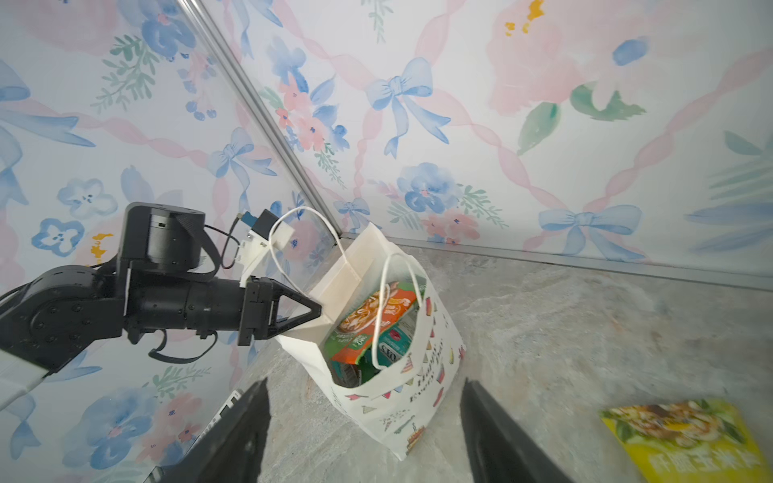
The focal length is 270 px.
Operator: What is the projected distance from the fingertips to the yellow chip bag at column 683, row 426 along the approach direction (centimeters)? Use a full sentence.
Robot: The forward offset of the yellow chip bag at column 683, row 426 from the gripper's fingertips along the approach axis is 12.2 cm.
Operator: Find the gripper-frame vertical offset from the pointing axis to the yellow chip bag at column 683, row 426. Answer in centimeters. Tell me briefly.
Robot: It's 22.6 cm down.
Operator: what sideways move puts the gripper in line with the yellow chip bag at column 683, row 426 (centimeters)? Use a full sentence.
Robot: With respect to the gripper tips, the lateral displacement of the yellow chip bag at column 683, row 426 is 36.3 cm to the right.
